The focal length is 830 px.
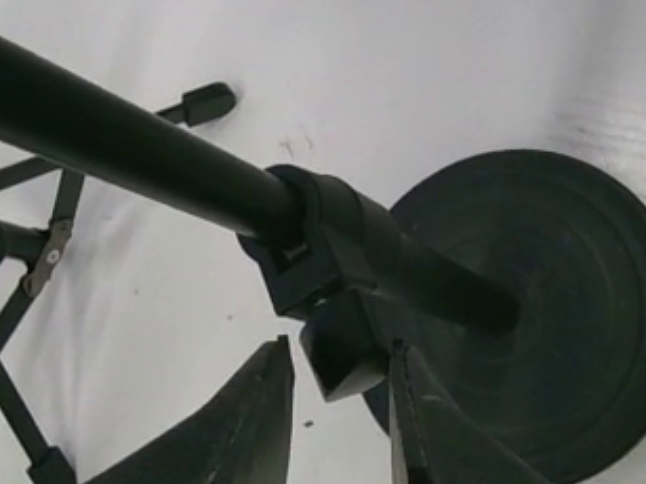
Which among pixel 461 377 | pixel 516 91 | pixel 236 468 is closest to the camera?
pixel 236 468

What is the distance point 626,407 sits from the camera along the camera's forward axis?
0.25 metres

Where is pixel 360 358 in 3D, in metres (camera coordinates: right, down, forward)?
(0.007, 0.021, 0.145)

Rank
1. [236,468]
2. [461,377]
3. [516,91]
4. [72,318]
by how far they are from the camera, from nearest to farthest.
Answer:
[236,468]
[461,377]
[516,91]
[72,318]

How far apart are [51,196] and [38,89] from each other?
29.7 centimetres

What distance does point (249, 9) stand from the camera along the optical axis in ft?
1.18

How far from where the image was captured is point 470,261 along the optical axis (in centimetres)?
28.3

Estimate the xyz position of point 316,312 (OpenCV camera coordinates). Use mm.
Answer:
(-1, 13, 149)

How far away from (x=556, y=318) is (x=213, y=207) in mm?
163

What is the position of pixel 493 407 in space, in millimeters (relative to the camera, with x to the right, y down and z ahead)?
(57, 55, 272)

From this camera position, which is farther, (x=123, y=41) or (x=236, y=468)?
(x=123, y=41)

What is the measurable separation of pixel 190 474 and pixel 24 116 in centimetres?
4.8

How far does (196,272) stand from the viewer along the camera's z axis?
13.56 inches

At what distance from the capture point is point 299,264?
0.494 feet

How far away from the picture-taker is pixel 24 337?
1.242ft

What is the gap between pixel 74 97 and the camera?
10.9 cm

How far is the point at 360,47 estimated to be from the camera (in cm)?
33.1

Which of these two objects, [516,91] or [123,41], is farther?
[123,41]

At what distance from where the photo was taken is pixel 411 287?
203mm

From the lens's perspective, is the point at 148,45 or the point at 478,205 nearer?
the point at 478,205

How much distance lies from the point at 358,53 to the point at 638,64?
0.356 ft

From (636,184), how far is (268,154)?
0.15m

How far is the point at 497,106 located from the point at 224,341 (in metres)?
0.14
